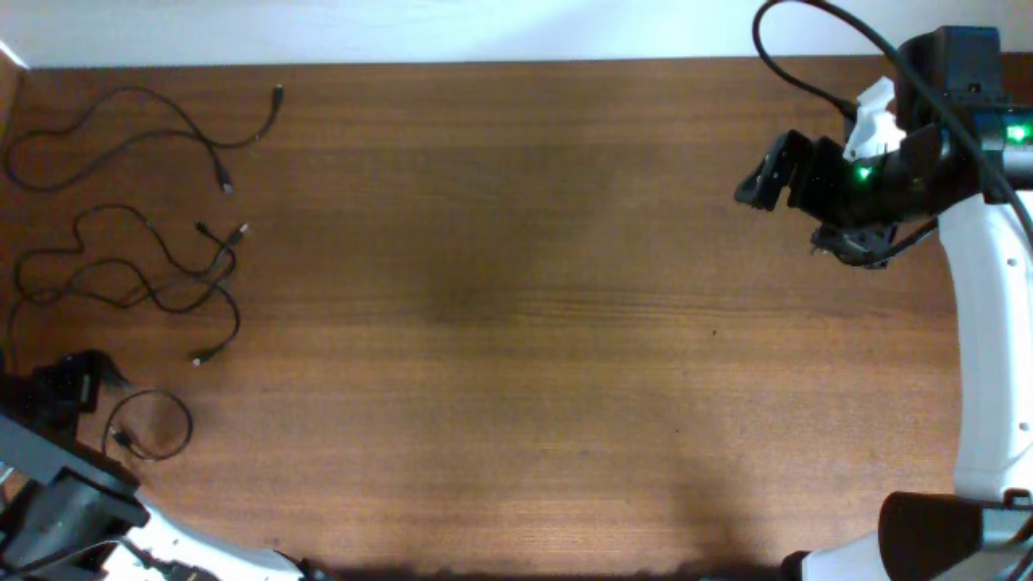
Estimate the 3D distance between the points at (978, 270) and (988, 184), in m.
0.051
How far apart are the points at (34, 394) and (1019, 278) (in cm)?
83.1
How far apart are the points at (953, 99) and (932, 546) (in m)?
0.291
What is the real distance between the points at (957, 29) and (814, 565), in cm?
45.3
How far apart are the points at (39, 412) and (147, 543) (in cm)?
28.1
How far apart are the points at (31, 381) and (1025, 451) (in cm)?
83.4
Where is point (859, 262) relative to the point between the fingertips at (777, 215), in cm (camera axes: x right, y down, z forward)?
5.2, 4.7, -5.8
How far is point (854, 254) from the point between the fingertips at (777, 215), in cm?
9.2
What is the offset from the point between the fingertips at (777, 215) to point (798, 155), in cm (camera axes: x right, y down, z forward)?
-1.2, -4.2, -8.4
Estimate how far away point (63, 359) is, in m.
0.826
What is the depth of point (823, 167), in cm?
60.3
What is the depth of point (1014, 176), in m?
0.430
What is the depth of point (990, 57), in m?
0.498
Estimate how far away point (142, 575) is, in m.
0.550
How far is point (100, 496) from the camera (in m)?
0.505
